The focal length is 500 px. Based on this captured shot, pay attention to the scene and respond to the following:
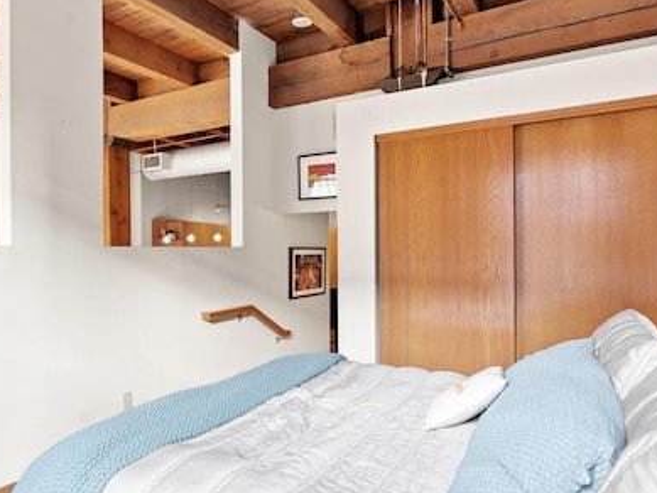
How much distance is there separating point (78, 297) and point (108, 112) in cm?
295

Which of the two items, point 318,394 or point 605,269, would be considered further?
point 605,269

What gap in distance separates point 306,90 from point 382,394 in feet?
9.92

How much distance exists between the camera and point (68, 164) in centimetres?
266

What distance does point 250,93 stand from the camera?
422 centimetres

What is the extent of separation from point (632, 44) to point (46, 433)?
4175mm

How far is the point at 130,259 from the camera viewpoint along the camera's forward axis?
307 cm

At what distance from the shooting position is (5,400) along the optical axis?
2.34m

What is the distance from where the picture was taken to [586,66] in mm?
3151

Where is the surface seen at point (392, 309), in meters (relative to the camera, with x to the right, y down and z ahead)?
(0.44, 0.46, 3.63)

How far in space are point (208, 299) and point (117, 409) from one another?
107cm

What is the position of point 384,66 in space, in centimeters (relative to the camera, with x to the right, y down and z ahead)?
(41, -140, 404)

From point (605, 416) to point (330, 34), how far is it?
11.6 feet

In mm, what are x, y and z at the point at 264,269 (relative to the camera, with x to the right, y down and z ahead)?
(-581, 206, 4340)

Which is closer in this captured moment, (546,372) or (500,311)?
(546,372)

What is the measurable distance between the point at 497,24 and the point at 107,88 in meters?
3.48

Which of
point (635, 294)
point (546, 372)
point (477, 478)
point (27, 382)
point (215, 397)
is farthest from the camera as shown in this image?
point (635, 294)

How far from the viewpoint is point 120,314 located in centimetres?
298

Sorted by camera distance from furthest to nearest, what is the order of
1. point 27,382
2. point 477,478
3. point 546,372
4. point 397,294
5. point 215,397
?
point 397,294
point 27,382
point 215,397
point 546,372
point 477,478

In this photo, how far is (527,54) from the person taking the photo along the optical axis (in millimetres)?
3585

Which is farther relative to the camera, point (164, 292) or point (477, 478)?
point (164, 292)

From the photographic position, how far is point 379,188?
3.70m

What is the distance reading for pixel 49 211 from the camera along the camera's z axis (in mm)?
2559
